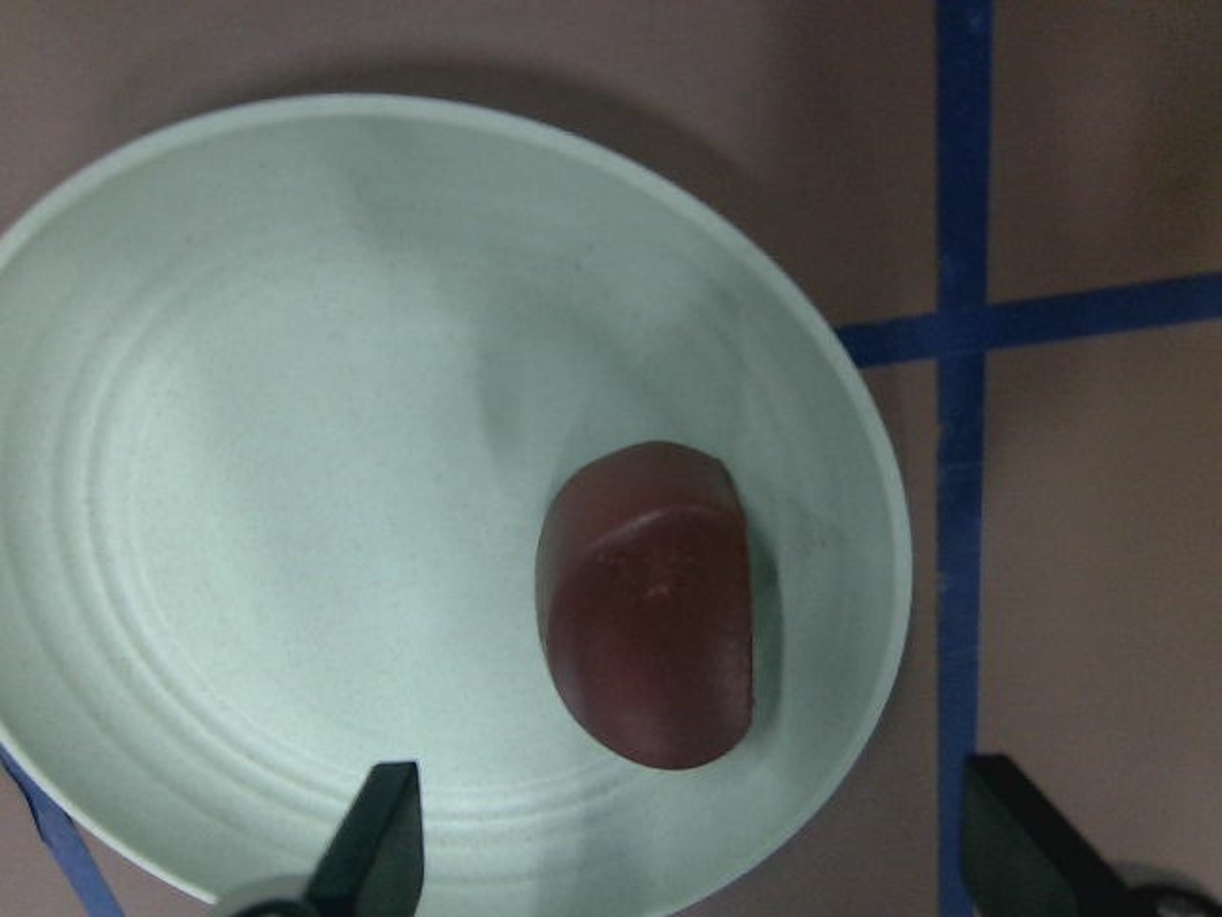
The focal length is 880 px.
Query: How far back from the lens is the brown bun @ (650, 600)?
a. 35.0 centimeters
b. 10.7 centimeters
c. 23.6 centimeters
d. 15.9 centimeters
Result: d.
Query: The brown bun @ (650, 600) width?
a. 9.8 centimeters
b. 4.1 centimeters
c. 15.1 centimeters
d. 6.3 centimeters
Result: b.
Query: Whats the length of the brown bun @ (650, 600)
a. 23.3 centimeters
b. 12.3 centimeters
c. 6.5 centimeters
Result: c.
